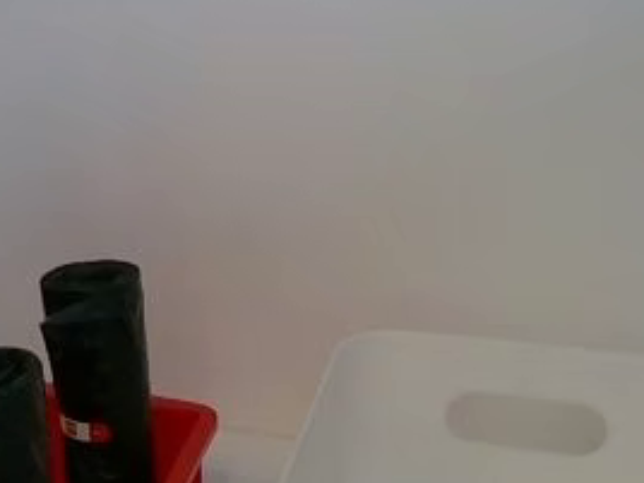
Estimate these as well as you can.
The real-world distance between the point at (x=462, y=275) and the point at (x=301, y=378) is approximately 121 mm.
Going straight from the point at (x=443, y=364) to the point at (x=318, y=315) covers 110 mm.
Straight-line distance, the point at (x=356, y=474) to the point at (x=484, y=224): 156 mm.
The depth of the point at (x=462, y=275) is 558 mm.
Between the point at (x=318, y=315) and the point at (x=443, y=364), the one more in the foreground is the point at (x=443, y=364).
